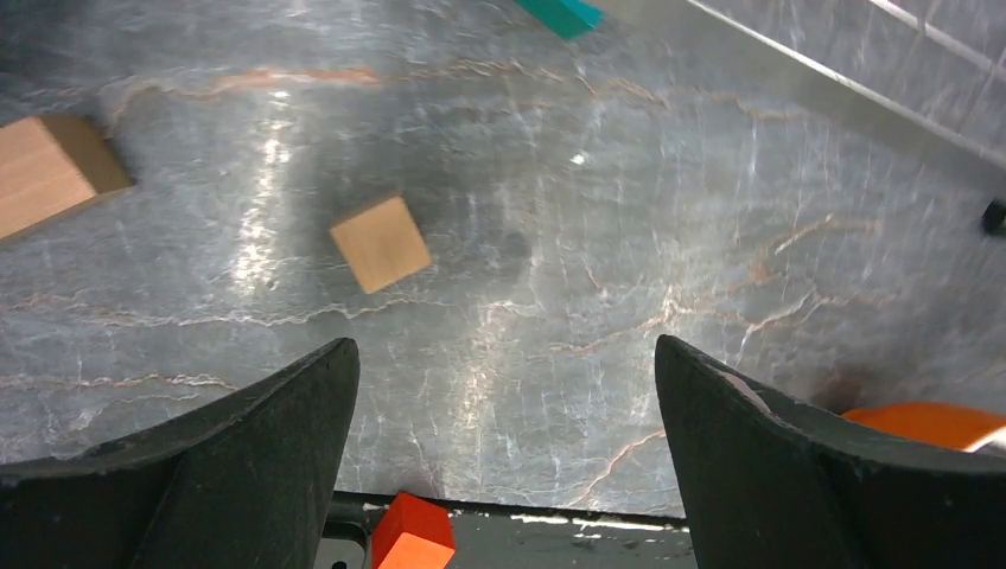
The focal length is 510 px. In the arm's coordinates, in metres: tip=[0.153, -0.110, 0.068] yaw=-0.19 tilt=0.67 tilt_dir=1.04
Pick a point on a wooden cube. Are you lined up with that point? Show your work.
Wooden cube: pixel (379, 240)
Spot straight below the gripper: (465, 294)
Error right in the image ≈ -0.033 m
Error up in the image ≈ 0.027 m
Image right, in the arm's axes = (cos(yaw), sin(yaw)) = (cos(-0.19), sin(-0.19)) = (0.982, -0.189)
Image up, in the arm's axes = (-sin(yaw), cos(yaw)) = (0.189, 0.982)
Move = error right × image right + error up × image up = -0.033 × (0.982, -0.189) + 0.027 × (0.189, 0.982) = (-0.027, 0.033) m
New position = tip + move = (0.153, -0.110) + (-0.027, 0.033) = (0.126, -0.077) m
Length of the move = √((-0.027)² + 0.033²) = 0.043 m
Lined up (within 0.02 m)? 0.043 ≥ 0.02, so no
